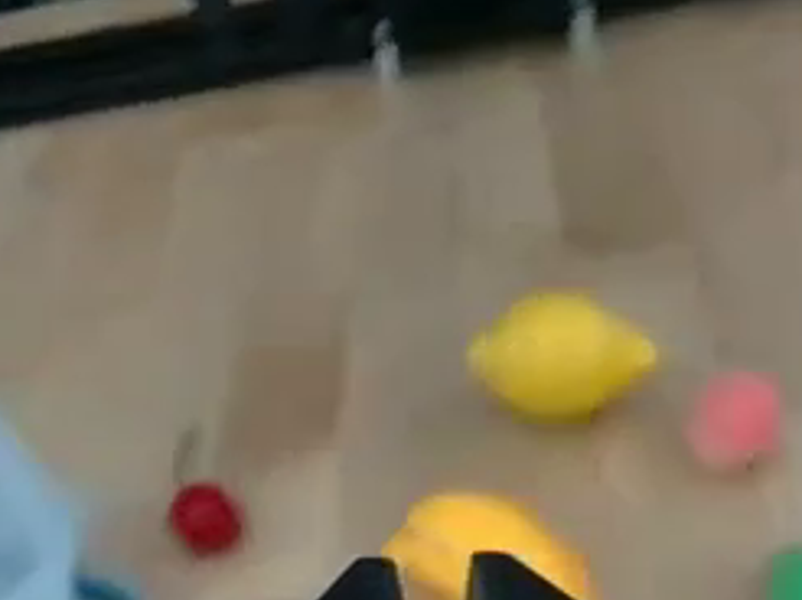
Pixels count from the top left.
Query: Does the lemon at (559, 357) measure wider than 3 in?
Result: No.
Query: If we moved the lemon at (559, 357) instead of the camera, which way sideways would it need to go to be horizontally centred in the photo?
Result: left
